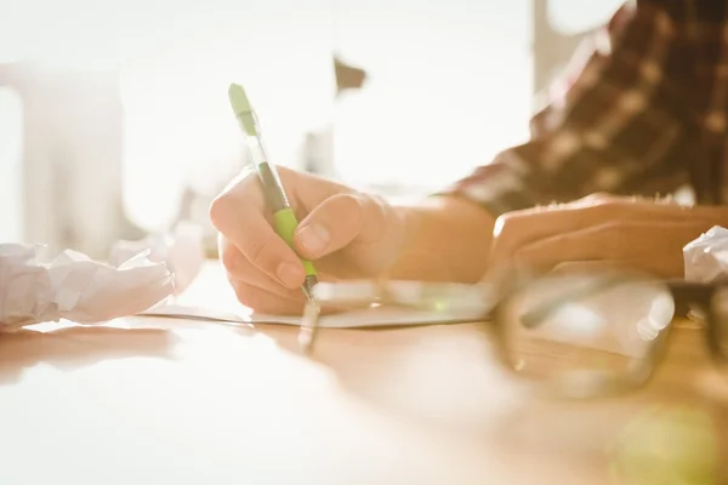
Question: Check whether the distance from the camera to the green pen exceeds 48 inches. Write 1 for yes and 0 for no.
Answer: 0

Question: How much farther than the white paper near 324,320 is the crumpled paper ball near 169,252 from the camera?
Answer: 5.9 inches

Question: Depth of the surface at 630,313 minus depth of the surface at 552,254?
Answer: -3.4 inches

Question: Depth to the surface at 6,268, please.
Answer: 18.5 inches

